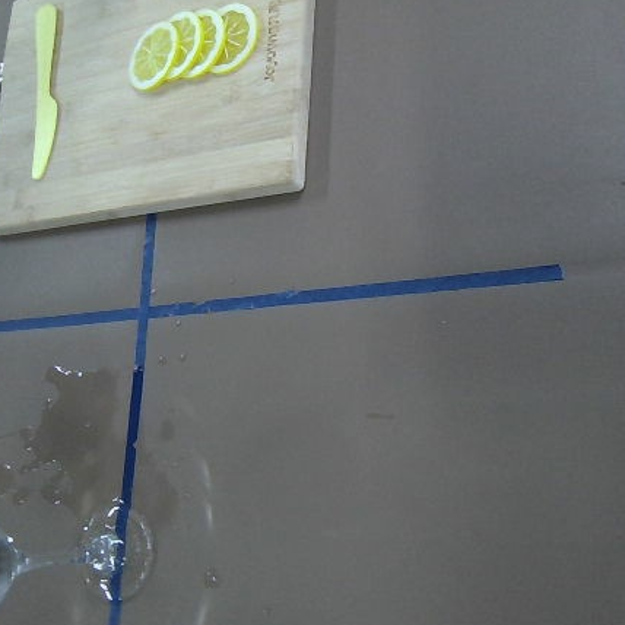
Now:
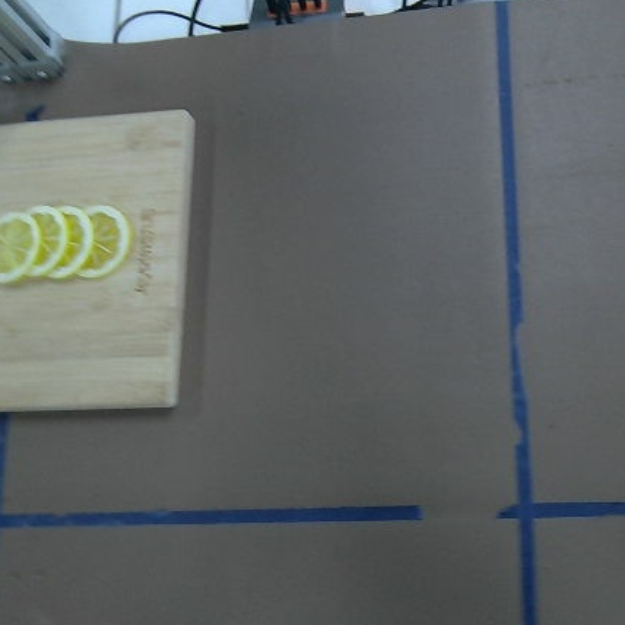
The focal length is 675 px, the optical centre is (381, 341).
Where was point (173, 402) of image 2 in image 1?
[299, 182]
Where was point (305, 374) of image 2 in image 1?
[433, 142]
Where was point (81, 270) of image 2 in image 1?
[213, 67]
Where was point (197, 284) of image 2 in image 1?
[324, 70]
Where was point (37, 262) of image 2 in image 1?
[175, 63]
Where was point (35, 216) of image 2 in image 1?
[174, 23]
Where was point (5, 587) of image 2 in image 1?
[153, 372]
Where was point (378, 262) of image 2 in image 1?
[512, 15]
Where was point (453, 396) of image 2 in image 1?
[599, 143]
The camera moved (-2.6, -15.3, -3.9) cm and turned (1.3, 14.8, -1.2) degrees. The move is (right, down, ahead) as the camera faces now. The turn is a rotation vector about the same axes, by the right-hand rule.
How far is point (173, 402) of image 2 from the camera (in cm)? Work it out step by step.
Match in image 1: (299, 182)
Lens distortion: small
Without the rotation = (299, 182) rotated by (-1.3, -14.8, 1.2) degrees = (117, 184)
Parallax in y = 184 − 402 = -218 px
Pixels from centre = 184 − 341 = -157 px
Depth = (focal length × move down − pixels from centre × move ahead) ÷ parallax = (675 × (-15.3) − (-157) × (-3.9)) ÷ (-218) = (-10327.5 − 612.3) ÷ (-218) = -10939.8 ÷ (-218) = 50.2 cm
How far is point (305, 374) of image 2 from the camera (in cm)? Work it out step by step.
Match in image 1: (433, 142)
Lens distortion: small
Without the rotation = (433, 142) rotated by (-1.3, -14.8, 1.2) degrees = (261, 155)
Parallax in y = 155 − 374 = -219 px
Pixels from centre = 155 − 341 = -186 px
Depth = (focal length × move down − pixels from centre × move ahead) ÷ parallax = (675 × (-15.3) − (-186) × (-3.9)) ÷ (-219) = (-10327.5 − 725.4) ÷ (-219) = -11052.9 ÷ (-219) = 50.5 cm
